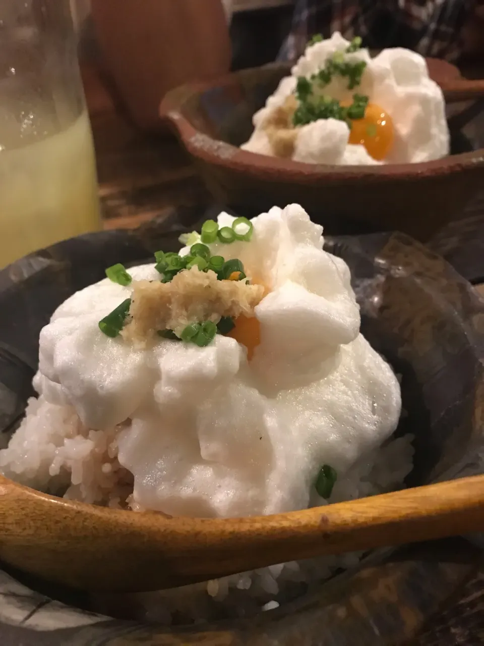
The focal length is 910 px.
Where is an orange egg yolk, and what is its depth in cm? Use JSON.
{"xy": [373, 131], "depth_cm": 36.3}
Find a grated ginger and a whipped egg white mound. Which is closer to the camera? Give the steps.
Grated ginger: pixel (186, 304), depth ~ 23.4 cm
Whipped egg white mound: pixel (384, 119), depth ~ 37.1 cm
Depths: 23.4 < 37.1
Answer: grated ginger
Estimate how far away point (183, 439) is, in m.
0.237
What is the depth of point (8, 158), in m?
0.328
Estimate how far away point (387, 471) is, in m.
0.259
